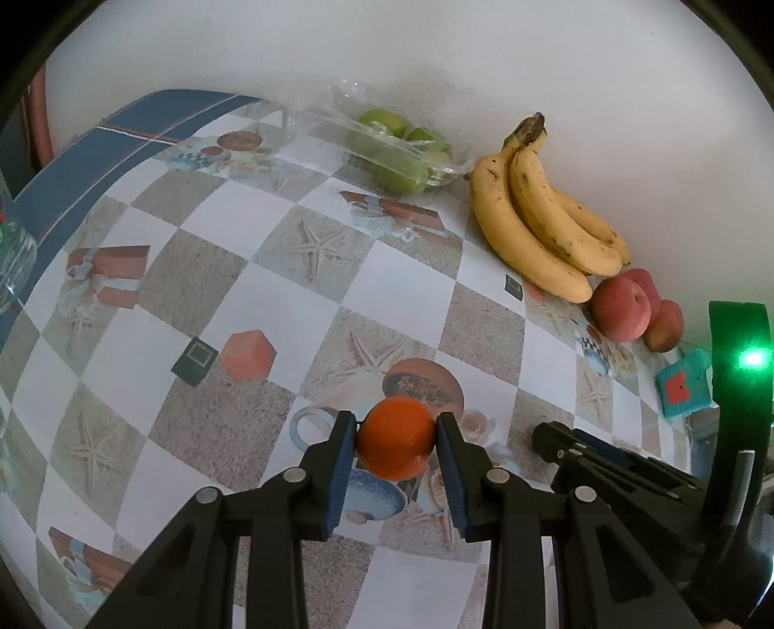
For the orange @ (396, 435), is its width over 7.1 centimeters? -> No
